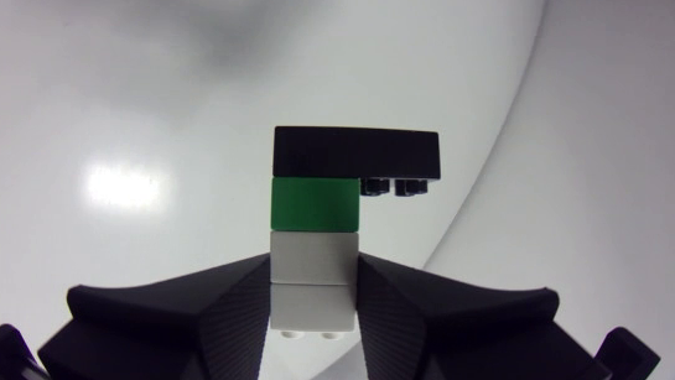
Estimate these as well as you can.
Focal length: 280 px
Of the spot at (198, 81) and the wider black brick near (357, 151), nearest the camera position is the wider black brick near (357, 151).
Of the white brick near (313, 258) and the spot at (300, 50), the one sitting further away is the spot at (300, 50).
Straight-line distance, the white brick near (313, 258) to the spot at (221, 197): 13.5 cm.
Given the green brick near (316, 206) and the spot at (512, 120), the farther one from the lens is the spot at (512, 120).
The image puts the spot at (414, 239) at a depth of 53.7 cm.
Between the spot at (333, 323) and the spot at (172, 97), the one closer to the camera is the spot at (333, 323).
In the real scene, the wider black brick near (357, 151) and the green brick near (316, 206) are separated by 2.5 cm, point to point.
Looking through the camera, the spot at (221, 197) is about 20.7 cm away.
